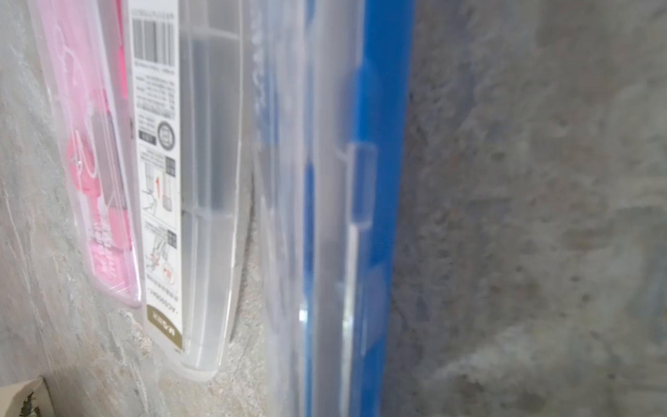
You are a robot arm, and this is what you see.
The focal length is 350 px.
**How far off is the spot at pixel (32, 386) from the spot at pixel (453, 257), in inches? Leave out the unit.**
17.0

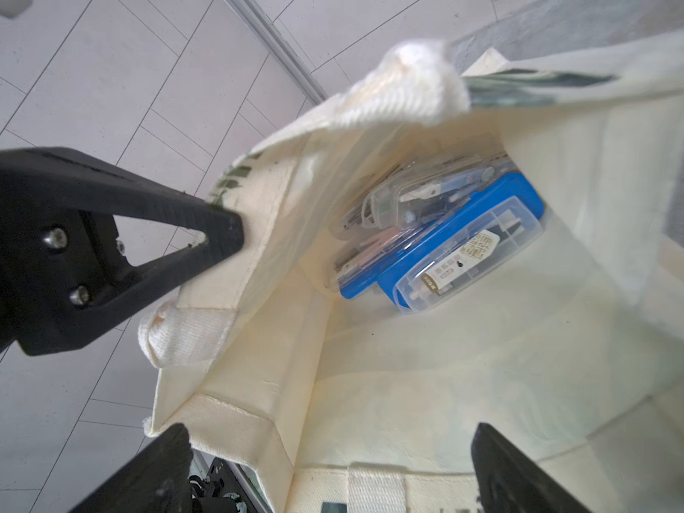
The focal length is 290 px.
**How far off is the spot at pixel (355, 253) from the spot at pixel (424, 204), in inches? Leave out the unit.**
4.2

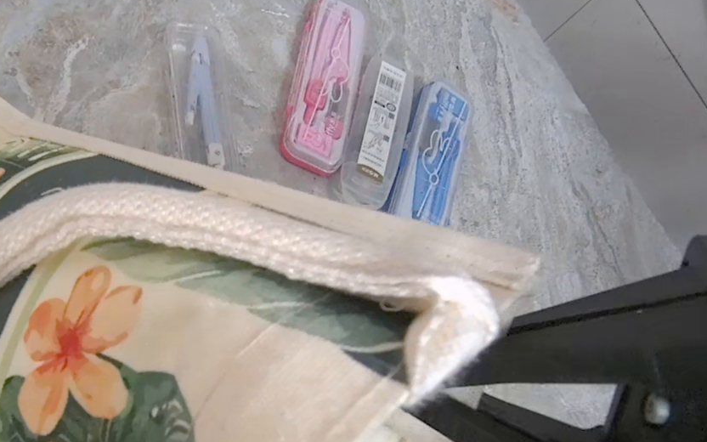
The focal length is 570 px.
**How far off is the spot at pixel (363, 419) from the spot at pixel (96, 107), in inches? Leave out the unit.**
14.3

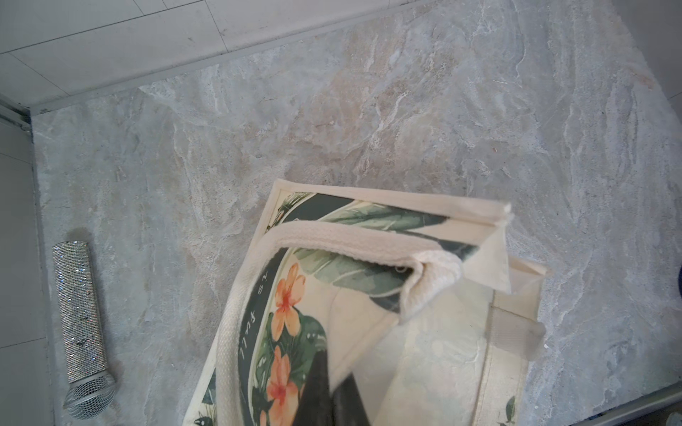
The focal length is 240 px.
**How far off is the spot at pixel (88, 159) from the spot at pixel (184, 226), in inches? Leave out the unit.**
7.8

